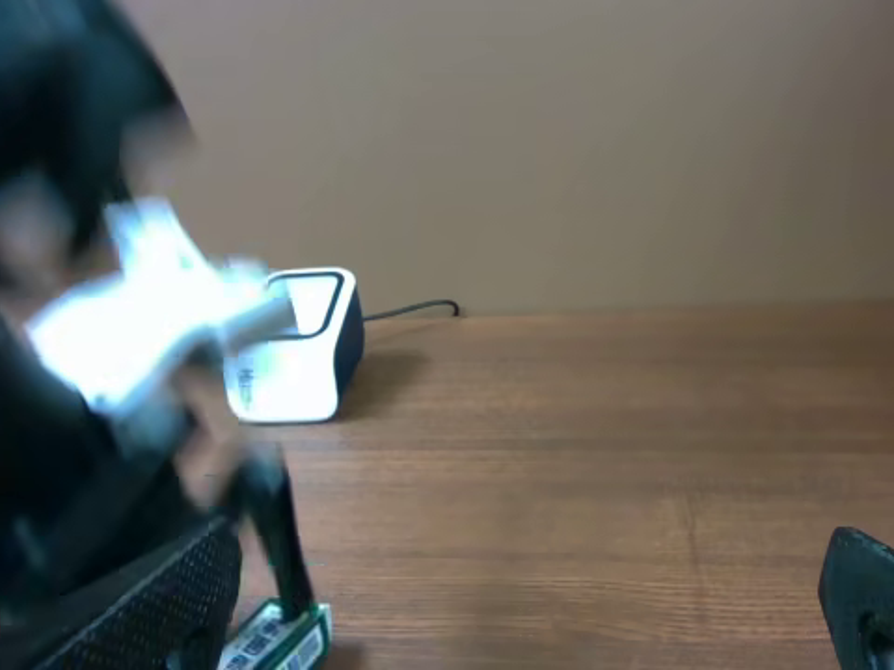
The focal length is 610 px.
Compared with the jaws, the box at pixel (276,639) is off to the left.
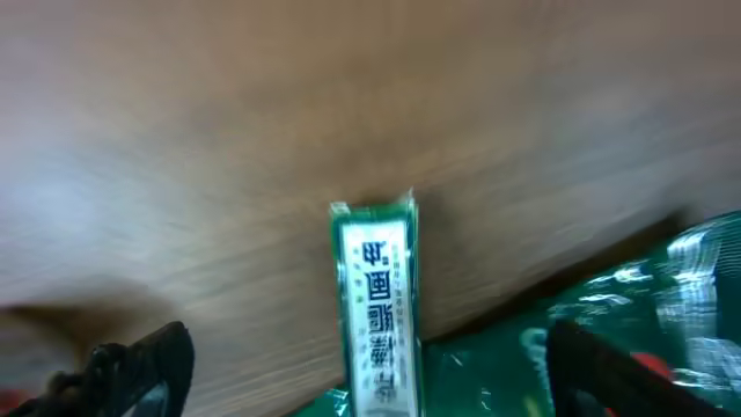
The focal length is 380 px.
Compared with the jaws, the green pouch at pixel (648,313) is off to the right.
